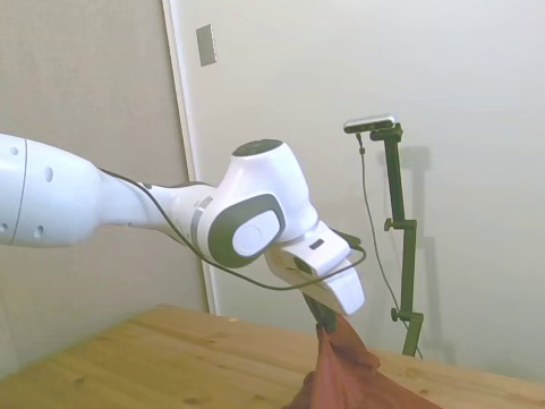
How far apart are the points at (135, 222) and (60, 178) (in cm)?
18.1
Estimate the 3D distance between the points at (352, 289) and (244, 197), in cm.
19.5
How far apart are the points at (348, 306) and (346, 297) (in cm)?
1.5
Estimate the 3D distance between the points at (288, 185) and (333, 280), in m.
0.139
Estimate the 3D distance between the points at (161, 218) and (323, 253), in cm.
22.7
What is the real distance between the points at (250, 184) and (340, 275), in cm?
17.2
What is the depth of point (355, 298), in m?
0.612
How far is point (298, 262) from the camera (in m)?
0.615
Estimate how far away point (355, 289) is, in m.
0.609
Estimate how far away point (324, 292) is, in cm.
64.4
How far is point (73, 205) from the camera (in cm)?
44.1
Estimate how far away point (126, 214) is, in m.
0.592
